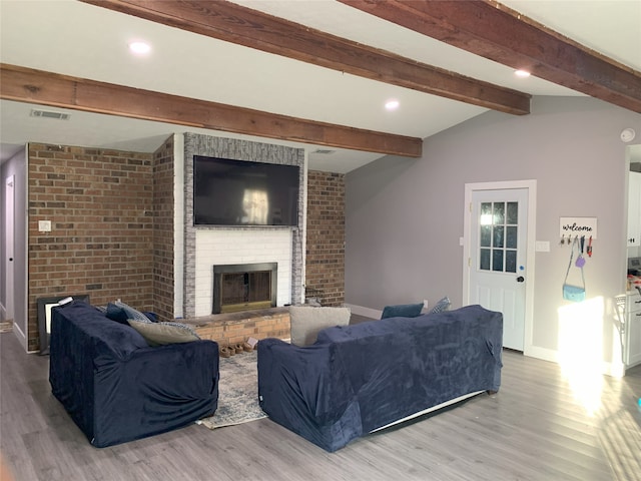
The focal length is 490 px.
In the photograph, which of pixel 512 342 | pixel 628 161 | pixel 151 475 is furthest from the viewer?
pixel 512 342

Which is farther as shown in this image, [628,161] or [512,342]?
[512,342]

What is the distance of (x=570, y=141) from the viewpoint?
5.28 metres

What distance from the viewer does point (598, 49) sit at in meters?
3.46

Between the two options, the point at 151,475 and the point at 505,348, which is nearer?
the point at 151,475

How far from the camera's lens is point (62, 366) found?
3.92 meters

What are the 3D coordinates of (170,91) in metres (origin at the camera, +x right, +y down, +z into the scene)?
(-1.38, -1.37, 4.54)

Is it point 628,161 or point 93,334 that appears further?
point 628,161

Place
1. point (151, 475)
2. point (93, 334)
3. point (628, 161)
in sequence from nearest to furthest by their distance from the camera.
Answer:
point (151, 475), point (93, 334), point (628, 161)

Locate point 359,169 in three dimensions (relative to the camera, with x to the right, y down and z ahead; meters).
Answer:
(0.61, -1.12, 7.81)

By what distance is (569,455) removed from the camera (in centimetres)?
320

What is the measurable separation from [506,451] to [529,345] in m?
2.72

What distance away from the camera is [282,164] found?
625 cm

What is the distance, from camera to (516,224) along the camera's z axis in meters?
5.79

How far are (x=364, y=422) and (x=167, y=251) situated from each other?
11.0 ft

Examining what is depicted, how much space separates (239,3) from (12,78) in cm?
211

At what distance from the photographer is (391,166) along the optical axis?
7285 millimetres

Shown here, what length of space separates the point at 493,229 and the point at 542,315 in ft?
3.76

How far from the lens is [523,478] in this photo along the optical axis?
289 centimetres

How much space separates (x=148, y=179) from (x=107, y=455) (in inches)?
148

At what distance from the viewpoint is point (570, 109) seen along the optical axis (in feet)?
17.3

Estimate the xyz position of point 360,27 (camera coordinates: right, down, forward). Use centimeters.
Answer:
(28, -150, 347)

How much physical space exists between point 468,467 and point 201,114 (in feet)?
12.7
